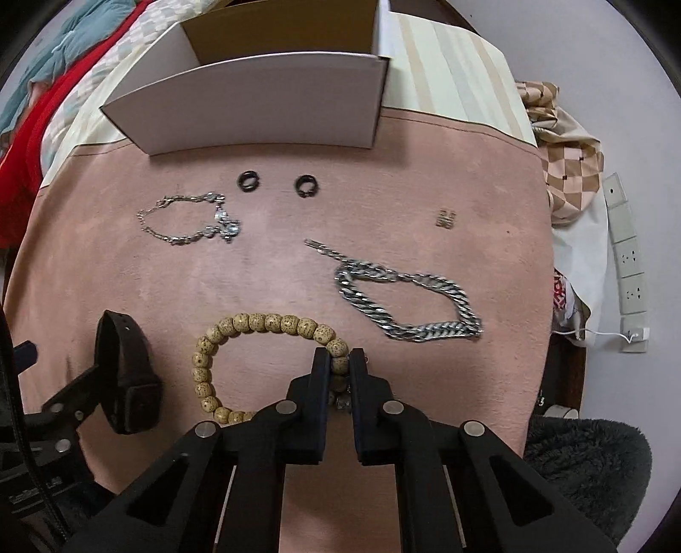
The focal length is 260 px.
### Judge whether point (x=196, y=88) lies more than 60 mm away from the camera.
Yes

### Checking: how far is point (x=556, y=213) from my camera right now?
39.1 cm

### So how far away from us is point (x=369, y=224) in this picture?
14.0 cm

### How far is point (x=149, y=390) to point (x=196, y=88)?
16.8 cm

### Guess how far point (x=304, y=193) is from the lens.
14.0 cm

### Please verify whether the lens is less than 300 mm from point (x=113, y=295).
Yes

